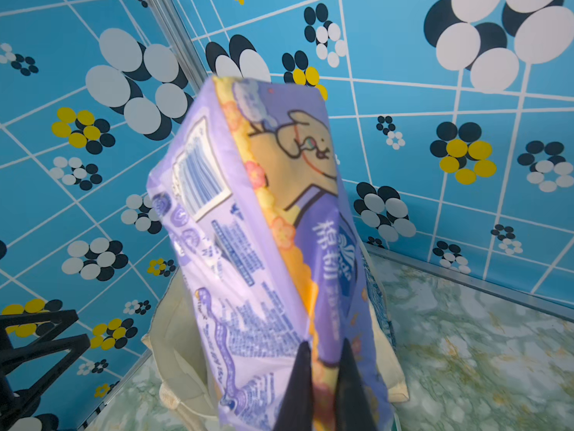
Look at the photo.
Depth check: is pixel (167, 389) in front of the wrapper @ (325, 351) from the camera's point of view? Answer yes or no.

No.

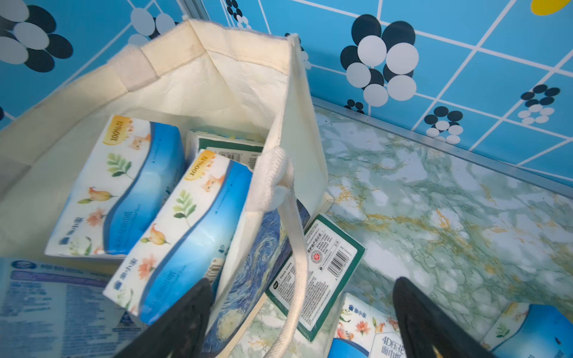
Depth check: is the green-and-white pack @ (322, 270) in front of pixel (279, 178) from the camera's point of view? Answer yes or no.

No.

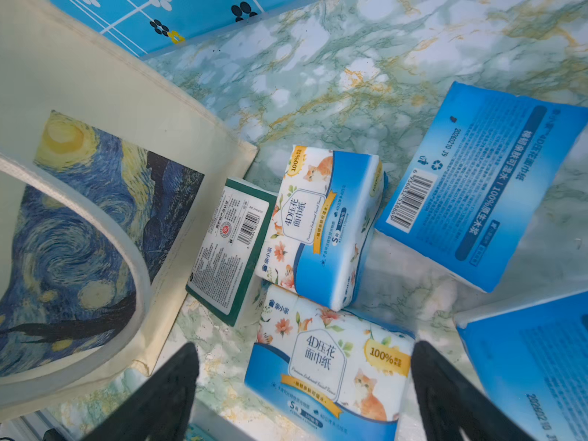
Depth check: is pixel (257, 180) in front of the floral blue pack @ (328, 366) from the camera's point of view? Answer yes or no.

No.

